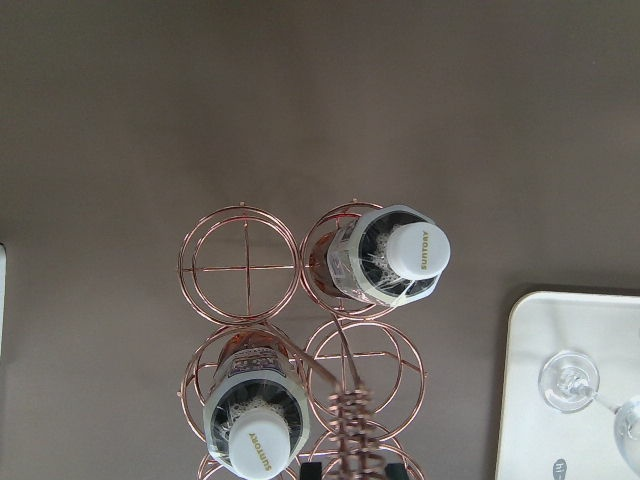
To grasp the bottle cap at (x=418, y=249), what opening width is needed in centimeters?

3.5 centimetres

